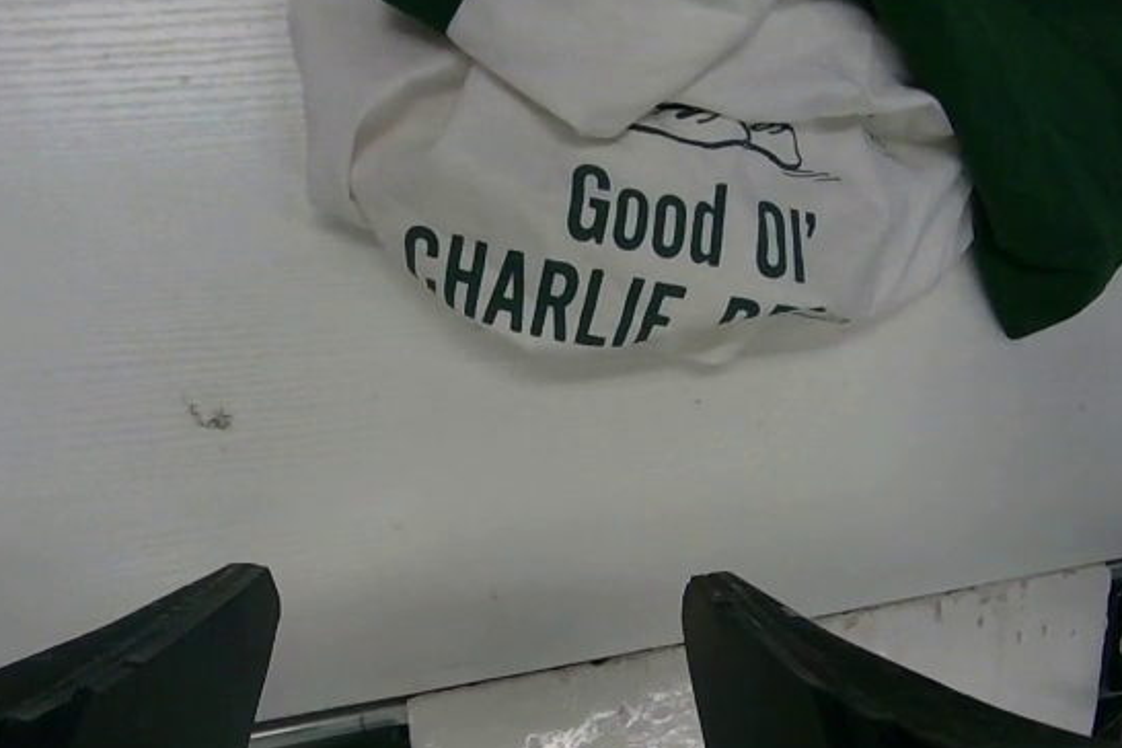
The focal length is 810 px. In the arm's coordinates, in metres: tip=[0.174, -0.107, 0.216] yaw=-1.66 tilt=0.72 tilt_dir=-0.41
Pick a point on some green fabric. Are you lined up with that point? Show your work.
Green fabric: pixel (1051, 79)
Going straight down, the gripper lands at: (367, 437)
Error right in the picture ≈ 0.280 m
Error up in the picture ≈ 0.149 m
Picture right, in the arm's axes = (cos(yaw), sin(yaw)) = (cos(-1.66), sin(-1.66)) = (-0.089, -0.996)
Picture up, in the arm's axes = (-sin(yaw), cos(yaw)) = (0.996, -0.089)
Move = error right × picture right + error up × picture up = 0.280 × (-0.089, -0.996) + 0.149 × (0.996, -0.089) = (0.123, -0.292) m
New position = tip + move = (0.174, -0.107) + (0.123, -0.292) = (0.297, -0.399) m
Distance to move = √(0.123² + (-0.292)²) = 0.317 m
Lined up (within 0.02 m)? 0.317 ≥ 0.02, so no
